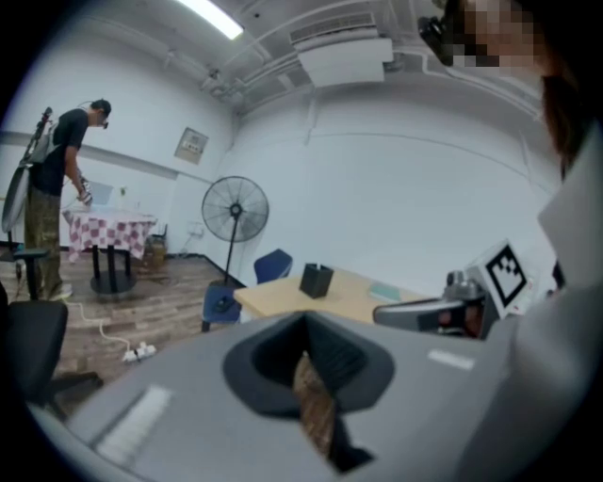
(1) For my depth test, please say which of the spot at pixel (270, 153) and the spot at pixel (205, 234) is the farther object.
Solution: the spot at pixel (205, 234)
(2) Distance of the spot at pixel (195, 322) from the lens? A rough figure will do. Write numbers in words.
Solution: ninety-five centimetres
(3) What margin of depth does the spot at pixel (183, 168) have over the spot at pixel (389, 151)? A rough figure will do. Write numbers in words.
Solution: sixty-six centimetres
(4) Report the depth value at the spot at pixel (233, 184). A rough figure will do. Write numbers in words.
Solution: one hundred forty-four centimetres
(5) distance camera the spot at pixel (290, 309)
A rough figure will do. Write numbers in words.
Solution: forty-one centimetres
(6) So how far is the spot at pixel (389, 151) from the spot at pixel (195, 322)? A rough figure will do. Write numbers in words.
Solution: two hundred thirty-one centimetres
